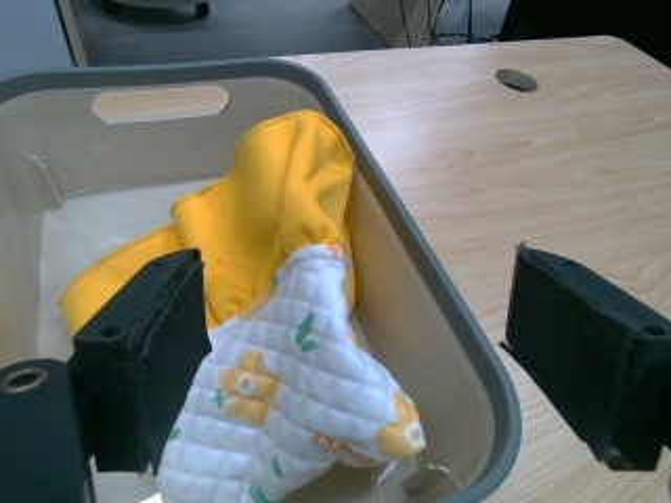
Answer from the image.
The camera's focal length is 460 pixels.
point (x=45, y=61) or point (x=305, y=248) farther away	point (x=45, y=61)
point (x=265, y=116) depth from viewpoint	312mm
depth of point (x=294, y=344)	182mm
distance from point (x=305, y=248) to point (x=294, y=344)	39mm
